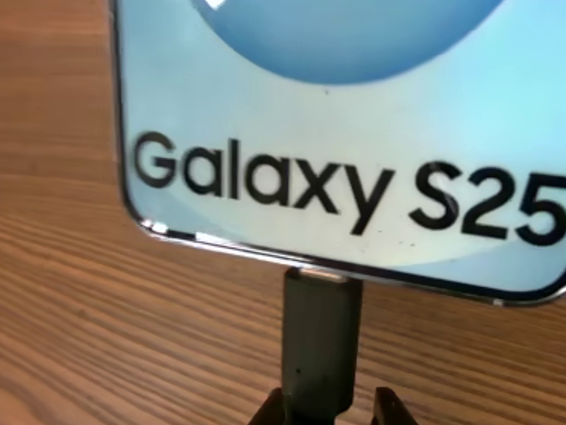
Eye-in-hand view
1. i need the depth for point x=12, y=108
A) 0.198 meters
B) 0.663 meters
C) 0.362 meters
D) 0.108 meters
C
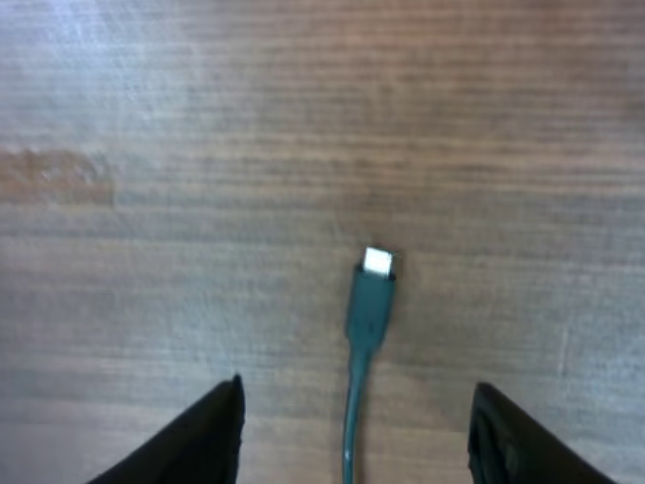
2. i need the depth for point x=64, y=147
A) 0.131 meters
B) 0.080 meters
A
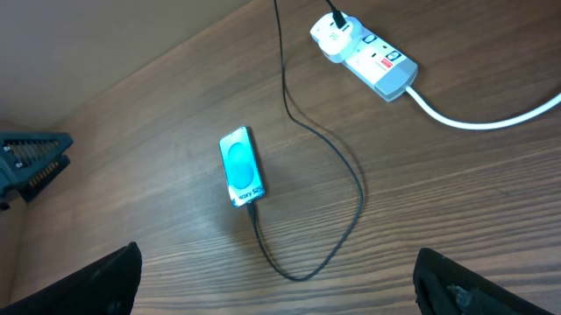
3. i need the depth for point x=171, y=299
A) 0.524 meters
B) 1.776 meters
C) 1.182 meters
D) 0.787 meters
A
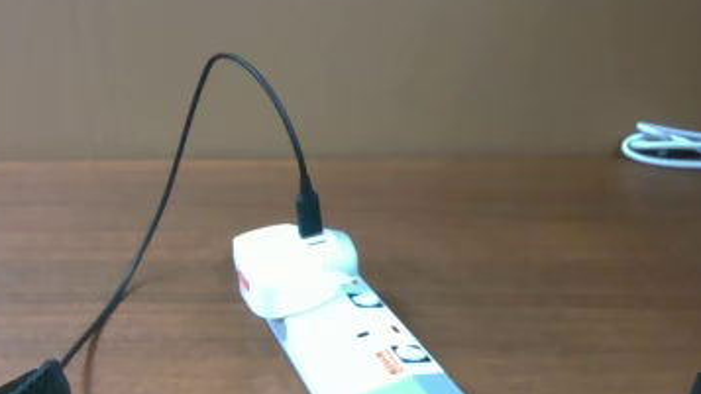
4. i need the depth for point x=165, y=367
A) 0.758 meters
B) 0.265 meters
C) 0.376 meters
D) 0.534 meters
C
